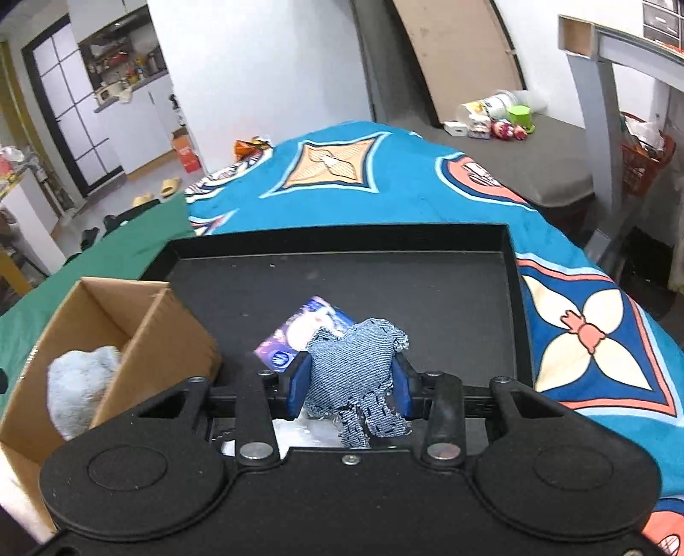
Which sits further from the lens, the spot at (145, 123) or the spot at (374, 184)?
spot at (145, 123)

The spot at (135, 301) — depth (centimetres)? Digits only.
22.3

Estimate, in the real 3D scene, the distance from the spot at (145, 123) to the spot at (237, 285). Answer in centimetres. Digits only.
256.3

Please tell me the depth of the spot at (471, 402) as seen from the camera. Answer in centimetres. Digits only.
8.5

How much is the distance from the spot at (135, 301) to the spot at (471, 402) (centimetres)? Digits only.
25.8

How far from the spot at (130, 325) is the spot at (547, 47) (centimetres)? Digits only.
98.7

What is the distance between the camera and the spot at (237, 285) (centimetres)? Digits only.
33.0

